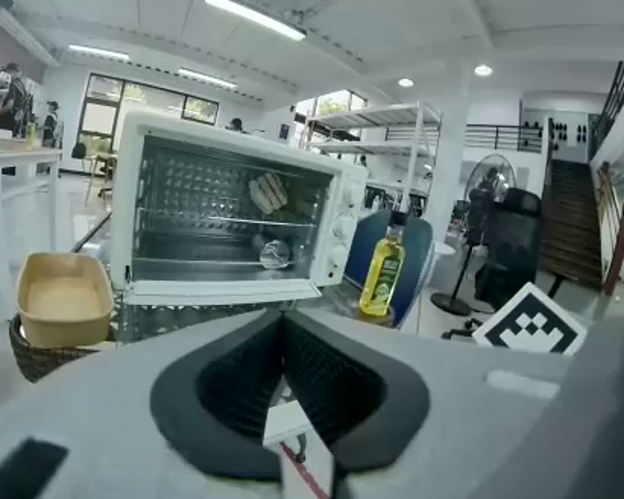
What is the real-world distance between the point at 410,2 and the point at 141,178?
2.95 m

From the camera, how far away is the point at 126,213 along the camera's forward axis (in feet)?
0.79

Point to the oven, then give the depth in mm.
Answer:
(236, 217), 578 mm

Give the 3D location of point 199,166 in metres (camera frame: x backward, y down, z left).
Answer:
(-0.474, -0.191, 0.266)

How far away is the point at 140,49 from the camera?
229.4 cm

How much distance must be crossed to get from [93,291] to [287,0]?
3173 millimetres

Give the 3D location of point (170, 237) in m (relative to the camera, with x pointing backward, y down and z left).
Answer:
(-0.482, -0.017, 0.331)

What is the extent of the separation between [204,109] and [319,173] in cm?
489.8

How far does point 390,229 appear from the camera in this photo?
0.42 m

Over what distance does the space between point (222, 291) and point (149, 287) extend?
113 mm

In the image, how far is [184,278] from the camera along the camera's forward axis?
13.79 inches

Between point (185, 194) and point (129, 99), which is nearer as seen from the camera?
point (185, 194)

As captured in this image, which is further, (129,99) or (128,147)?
(129,99)

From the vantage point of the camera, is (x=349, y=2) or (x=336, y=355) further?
(x=349, y=2)

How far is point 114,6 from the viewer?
127.6 centimetres

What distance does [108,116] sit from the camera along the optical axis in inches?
121.86

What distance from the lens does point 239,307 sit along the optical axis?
389 mm

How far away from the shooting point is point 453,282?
105.50 inches
